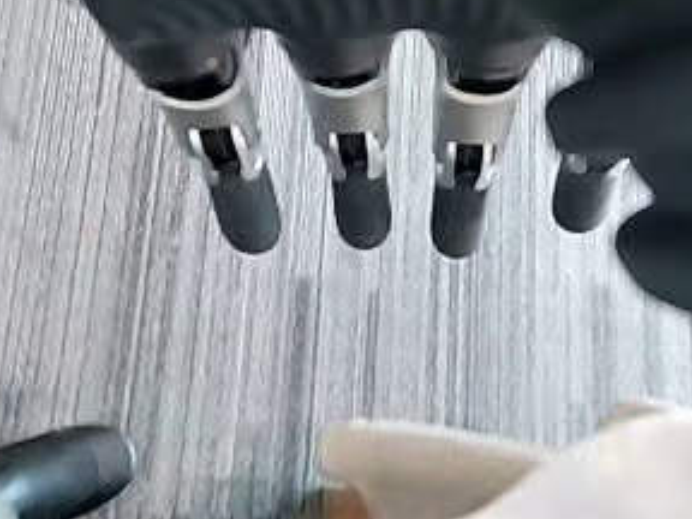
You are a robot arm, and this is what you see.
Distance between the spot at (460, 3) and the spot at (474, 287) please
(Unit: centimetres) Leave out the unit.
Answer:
63
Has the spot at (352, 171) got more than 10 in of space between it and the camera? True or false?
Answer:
False.
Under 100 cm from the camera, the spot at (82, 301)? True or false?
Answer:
True.
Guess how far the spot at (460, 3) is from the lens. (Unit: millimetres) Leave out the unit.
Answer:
84
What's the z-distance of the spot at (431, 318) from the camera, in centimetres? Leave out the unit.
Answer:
68
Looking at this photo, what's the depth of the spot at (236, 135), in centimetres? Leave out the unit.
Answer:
14
